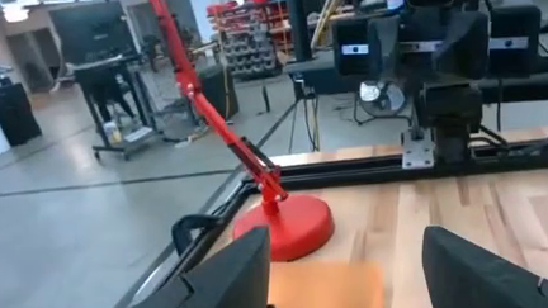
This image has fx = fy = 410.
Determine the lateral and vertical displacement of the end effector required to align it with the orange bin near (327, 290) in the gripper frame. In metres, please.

0.007 metres to the right, 0.202 metres down

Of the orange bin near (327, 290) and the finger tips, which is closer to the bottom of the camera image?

the orange bin near (327, 290)

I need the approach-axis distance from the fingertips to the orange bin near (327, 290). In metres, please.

0.258 metres

